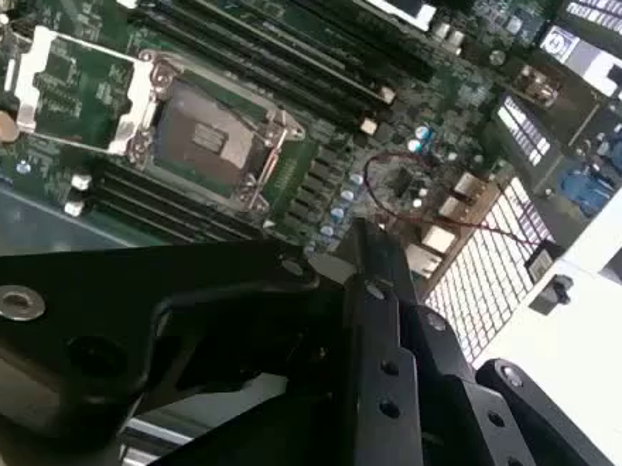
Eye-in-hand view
can see the dark socket	yep
